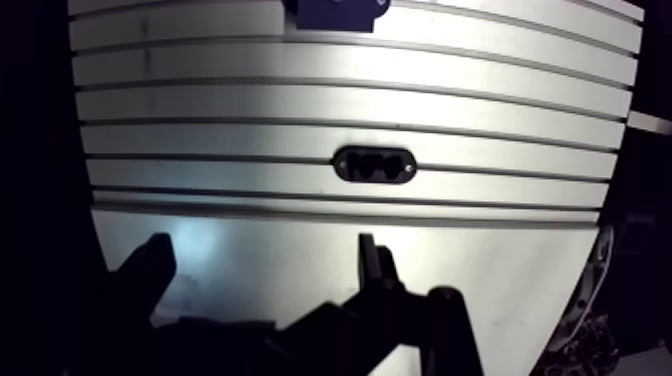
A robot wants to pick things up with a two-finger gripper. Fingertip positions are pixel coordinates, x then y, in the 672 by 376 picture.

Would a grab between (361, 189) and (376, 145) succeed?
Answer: Yes

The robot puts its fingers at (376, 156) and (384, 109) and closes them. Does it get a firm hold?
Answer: No

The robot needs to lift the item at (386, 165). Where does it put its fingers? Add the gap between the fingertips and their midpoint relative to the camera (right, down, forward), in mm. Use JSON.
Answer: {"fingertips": [[372, 185], [379, 148]], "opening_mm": 51, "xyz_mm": [54, -38, 472]}

